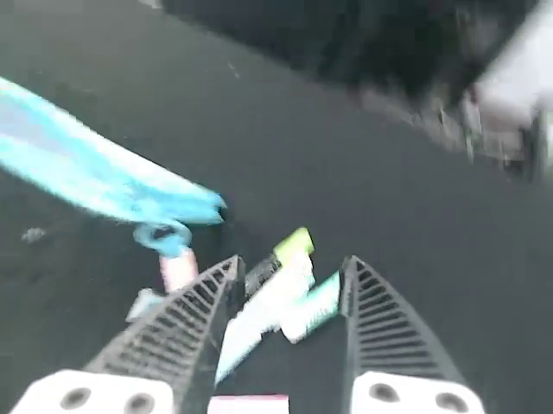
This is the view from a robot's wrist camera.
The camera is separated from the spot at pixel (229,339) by 30.8 cm.
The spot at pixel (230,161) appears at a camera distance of 41.4 cm.
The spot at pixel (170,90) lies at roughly 46.3 cm from the camera.
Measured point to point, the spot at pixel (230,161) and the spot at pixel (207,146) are 3.1 cm apart.
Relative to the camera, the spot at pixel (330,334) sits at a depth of 32.6 cm.
